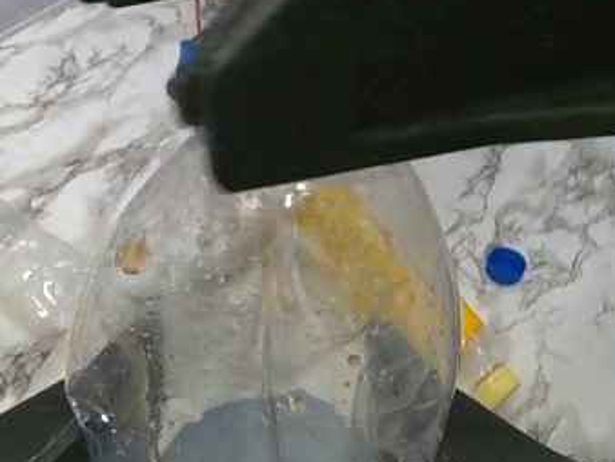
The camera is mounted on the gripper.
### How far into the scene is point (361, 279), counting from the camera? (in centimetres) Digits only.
8.0

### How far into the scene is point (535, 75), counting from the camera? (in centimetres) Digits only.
7.2

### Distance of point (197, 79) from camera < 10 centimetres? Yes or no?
Yes

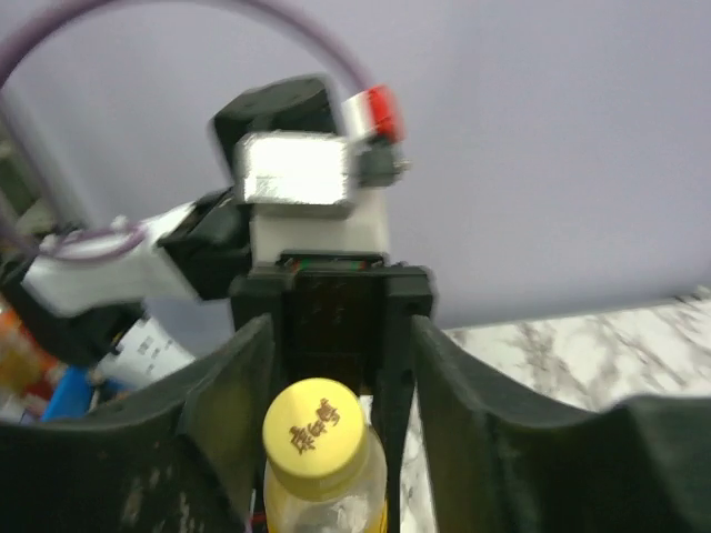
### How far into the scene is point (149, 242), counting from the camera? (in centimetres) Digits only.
32.6

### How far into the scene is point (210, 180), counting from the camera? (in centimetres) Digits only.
62.9

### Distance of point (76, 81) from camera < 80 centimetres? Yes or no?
Yes

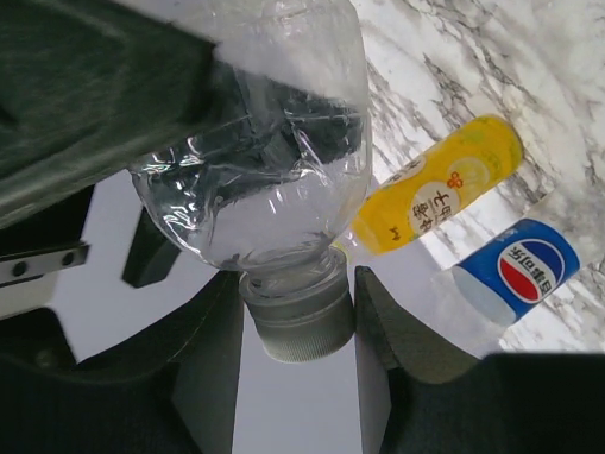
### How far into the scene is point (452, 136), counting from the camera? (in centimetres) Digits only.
44.8

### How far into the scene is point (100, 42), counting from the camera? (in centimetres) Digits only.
6.5

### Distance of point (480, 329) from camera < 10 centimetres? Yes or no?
No

